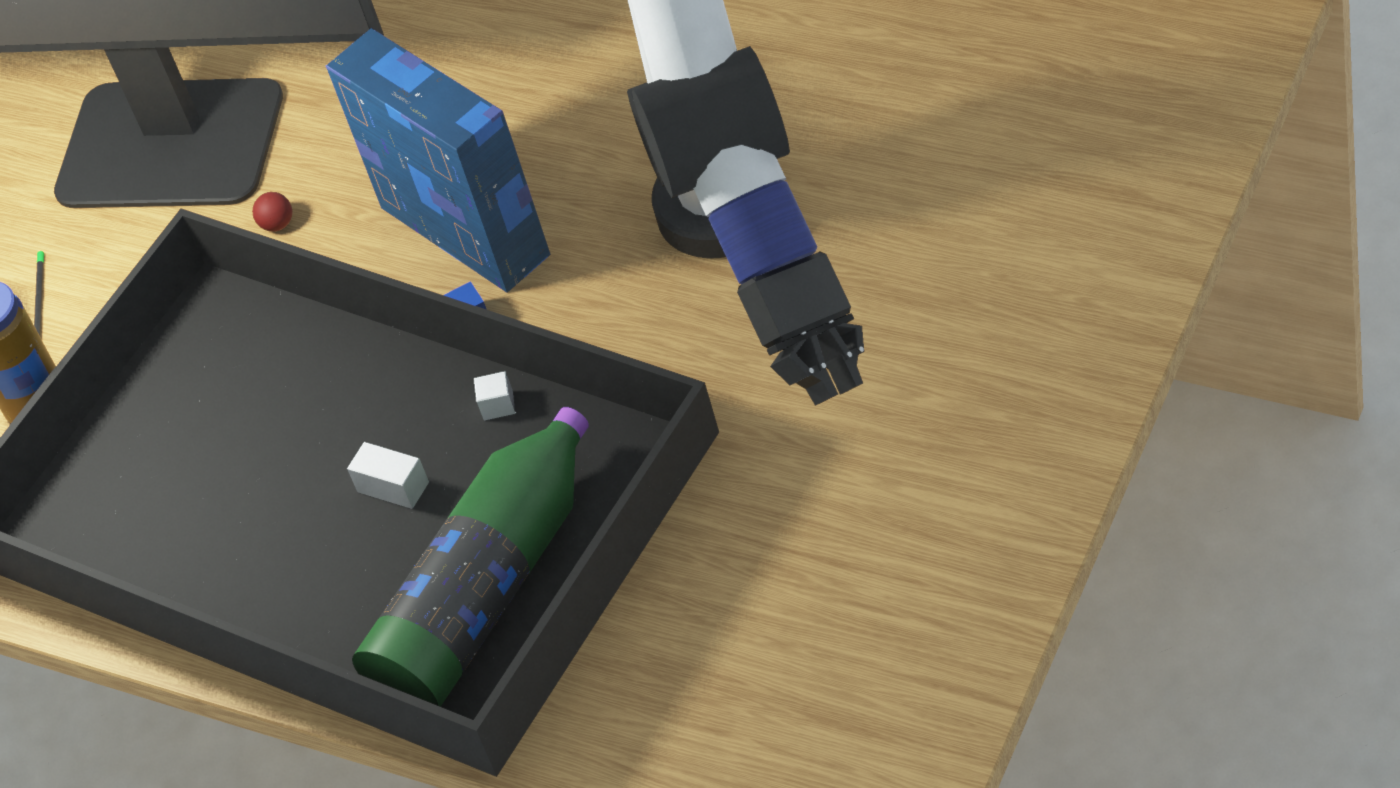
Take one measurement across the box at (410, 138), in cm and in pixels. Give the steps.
Actual size: about 23.6 cm
Endpoints: (334, 87), (540, 225)
Size in the image = sqrt((540 - 334)^2 + (225 - 87)^2) = 248 px
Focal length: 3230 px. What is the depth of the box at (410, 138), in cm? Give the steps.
Distance = focal length * actual size / size in the image = 3230 * 23.6 / 248 = 307.4 cm
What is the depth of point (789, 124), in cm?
319.3
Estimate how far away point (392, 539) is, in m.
2.96
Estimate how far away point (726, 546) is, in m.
2.89
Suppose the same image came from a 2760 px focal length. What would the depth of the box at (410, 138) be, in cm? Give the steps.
Distance = focal length * actual size / size in the image = 2760 * 23.6 / 248 = 262.6 cm
